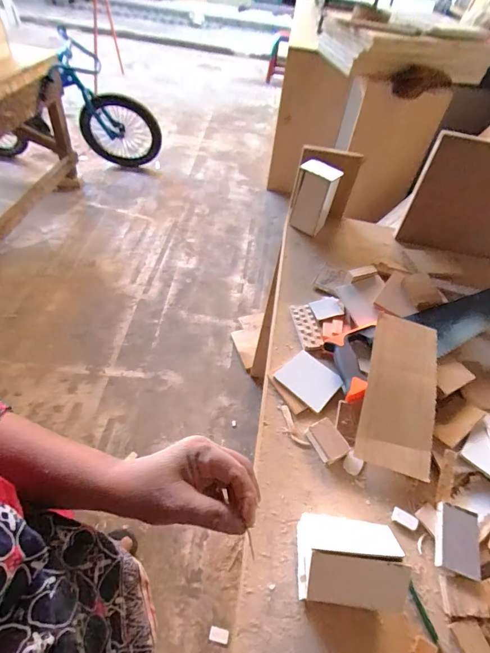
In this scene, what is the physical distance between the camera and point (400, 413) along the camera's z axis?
528mm

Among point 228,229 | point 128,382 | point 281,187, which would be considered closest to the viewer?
point 128,382

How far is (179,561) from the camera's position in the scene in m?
1.123

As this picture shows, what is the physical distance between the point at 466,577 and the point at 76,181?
111.89 inches

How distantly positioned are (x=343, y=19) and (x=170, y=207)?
4.710ft

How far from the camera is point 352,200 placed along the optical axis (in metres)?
2.141

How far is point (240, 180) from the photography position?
8.629 ft

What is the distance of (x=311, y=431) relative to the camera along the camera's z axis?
0.529 metres

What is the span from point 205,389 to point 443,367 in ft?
3.631

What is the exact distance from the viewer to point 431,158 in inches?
29.76

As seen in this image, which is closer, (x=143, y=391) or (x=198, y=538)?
(x=198, y=538)

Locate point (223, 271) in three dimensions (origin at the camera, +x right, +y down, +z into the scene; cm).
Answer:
(-12.0, -31.6, 205.9)

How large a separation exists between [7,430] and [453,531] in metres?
0.515

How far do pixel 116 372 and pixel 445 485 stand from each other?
1.349 meters

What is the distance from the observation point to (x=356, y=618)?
15.84 inches

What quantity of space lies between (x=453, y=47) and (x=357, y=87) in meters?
0.388

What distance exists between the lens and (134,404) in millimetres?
1503

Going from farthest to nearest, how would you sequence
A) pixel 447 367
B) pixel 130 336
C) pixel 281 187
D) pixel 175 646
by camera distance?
pixel 281 187, pixel 130 336, pixel 175 646, pixel 447 367

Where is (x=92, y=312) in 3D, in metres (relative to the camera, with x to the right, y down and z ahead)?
(-0.751, -0.071, 1.781)

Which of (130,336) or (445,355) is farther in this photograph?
(130,336)

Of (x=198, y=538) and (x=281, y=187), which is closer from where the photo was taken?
(x=198, y=538)

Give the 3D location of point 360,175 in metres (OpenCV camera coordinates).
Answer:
(0.638, -0.837, 1.992)

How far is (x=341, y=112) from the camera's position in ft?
6.728
